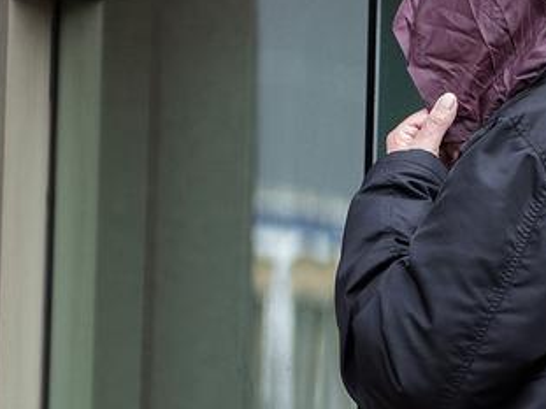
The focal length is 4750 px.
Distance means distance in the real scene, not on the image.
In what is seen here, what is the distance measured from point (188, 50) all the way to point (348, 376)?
14.9 feet

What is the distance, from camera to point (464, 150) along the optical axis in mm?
6184

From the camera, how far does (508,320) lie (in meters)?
5.89

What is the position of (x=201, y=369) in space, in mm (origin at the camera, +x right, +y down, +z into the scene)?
(-160, 367, 10552)

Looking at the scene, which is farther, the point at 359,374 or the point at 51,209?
the point at 51,209

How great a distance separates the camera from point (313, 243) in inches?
392

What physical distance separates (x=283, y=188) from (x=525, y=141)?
4062mm

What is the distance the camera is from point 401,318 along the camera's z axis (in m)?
5.97

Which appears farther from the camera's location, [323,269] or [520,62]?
[323,269]

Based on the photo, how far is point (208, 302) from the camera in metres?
10.5

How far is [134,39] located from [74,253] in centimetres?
59

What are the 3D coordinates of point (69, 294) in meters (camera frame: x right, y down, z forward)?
(-0.48, 0.21, 11.27)

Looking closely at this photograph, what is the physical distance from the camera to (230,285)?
10.4m

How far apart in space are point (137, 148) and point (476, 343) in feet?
16.8

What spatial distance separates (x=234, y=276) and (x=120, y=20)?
927mm

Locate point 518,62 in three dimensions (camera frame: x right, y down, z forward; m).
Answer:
(0.33, -0.19, 6.40)

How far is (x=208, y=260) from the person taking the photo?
10.6 meters

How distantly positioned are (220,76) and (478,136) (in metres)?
4.34

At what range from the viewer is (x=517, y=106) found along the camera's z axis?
6.17 meters

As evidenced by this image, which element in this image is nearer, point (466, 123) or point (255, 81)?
point (466, 123)

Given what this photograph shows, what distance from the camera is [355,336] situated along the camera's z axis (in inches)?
240
